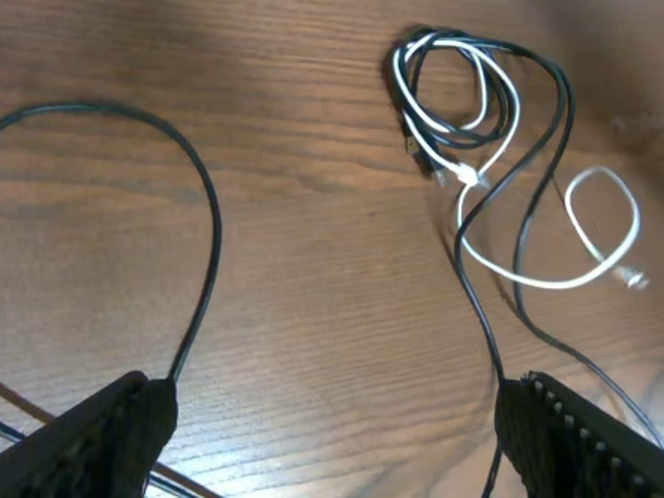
Tell me the distance from the viewpoint to the coil at pixel x=414, y=96.
35.1cm from the camera.
Shift needed to aim at the coil at pixel x=414, y=96, excluding any forward motion?
5.4cm to the right and 0.3cm up.
